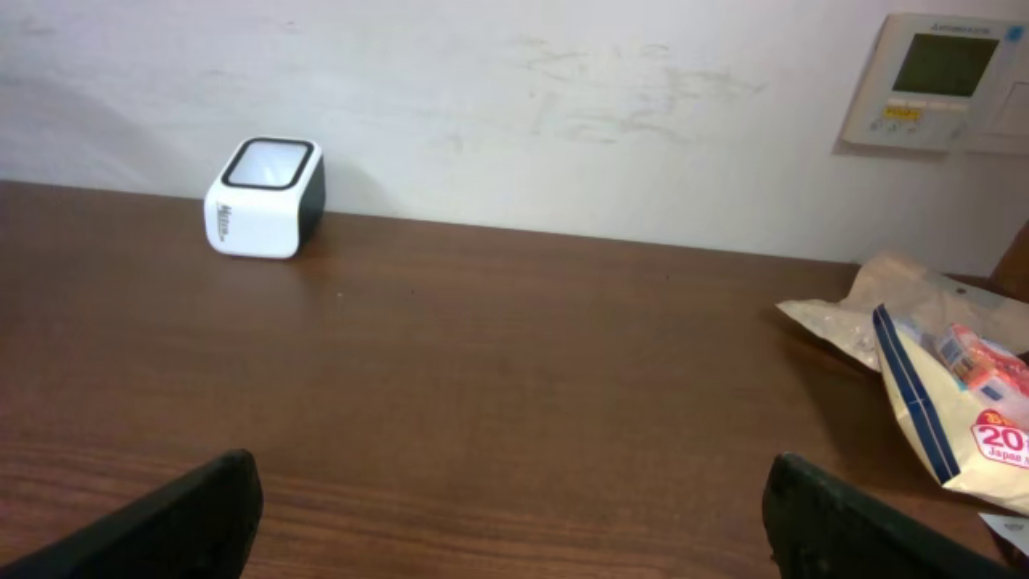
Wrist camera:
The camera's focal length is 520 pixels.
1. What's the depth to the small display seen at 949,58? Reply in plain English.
The small display seen at 949,58 is at a depth of 49.6 cm.
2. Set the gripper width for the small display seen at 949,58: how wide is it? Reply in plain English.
In reality, the small display seen at 949,58 is 5.2 cm wide.
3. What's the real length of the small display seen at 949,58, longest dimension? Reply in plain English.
The physical length of the small display seen at 949,58 comes to roughly 7.7 cm.
